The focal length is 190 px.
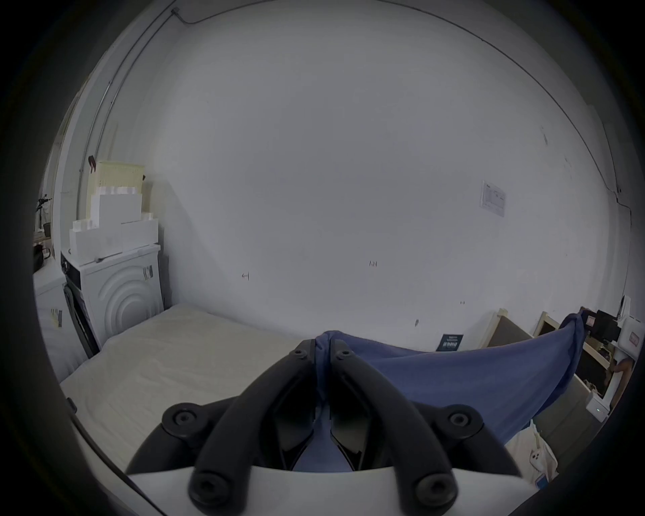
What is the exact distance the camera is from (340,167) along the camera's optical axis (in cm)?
82.9

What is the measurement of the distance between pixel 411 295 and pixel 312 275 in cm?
52.7

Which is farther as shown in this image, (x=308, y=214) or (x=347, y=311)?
(x=347, y=311)

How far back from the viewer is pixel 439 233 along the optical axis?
849 millimetres

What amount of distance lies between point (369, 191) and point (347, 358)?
2.834 ft

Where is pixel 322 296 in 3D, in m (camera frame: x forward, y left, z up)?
(0.959, 0.002, -0.192)

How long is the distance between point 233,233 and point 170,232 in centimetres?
52.1

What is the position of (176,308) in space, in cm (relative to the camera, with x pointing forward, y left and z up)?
(87.2, 85.2, -29.1)

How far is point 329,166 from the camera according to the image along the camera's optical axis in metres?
0.832

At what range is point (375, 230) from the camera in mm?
875

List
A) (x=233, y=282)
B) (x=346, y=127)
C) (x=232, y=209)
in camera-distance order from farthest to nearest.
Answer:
(x=233, y=282) > (x=232, y=209) > (x=346, y=127)

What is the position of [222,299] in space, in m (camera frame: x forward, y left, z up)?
(1.023, 0.603, -0.247)

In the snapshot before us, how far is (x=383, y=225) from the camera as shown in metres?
0.868

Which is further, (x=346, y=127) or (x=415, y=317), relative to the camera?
(x=415, y=317)

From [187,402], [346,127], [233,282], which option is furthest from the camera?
[233,282]

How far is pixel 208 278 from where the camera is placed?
1.007m

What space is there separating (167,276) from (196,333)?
60.6 cm

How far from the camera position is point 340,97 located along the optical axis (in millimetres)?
744

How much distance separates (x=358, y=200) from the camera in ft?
2.804

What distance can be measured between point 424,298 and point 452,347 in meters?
0.473

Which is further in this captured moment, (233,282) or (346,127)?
(233,282)

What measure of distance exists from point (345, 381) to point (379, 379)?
0.015 m

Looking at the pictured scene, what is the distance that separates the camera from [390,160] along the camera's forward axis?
2.623ft
